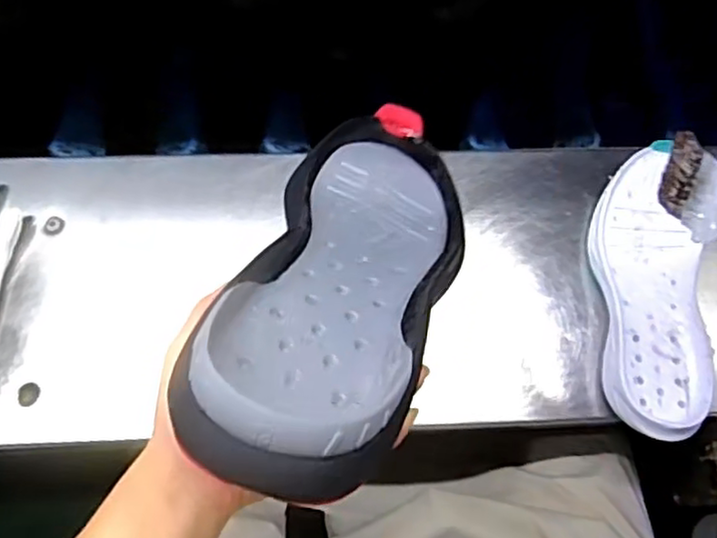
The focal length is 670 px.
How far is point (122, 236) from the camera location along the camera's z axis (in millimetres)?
561

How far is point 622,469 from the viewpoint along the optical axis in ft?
1.822

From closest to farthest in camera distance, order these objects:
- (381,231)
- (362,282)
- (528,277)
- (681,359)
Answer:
(362,282)
(381,231)
(681,359)
(528,277)

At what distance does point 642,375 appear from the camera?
0.497m

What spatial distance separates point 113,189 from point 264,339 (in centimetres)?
29.9

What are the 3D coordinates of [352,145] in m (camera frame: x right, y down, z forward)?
(-0.004, -0.091, 0.501)

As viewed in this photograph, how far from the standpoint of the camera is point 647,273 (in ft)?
1.732

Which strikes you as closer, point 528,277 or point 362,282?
point 362,282

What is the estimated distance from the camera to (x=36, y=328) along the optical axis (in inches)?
21.93

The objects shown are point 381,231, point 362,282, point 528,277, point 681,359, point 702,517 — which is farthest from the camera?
point 702,517

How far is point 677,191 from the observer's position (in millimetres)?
338

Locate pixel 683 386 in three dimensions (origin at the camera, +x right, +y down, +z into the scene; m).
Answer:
(0.244, 0.088, 0.489)

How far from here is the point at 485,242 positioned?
55.7cm

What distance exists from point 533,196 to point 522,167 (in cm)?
3.0

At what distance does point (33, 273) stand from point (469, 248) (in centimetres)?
35.3

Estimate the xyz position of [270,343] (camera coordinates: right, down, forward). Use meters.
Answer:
(-0.042, 0.036, 0.330)

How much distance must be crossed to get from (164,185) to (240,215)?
0.218ft

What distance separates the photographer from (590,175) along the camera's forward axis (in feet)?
1.868

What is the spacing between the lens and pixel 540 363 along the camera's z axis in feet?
1.740

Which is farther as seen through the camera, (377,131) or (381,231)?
(377,131)

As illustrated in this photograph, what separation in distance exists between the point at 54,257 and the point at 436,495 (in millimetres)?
370

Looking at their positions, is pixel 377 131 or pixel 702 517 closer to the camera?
pixel 377 131

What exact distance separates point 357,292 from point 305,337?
54mm
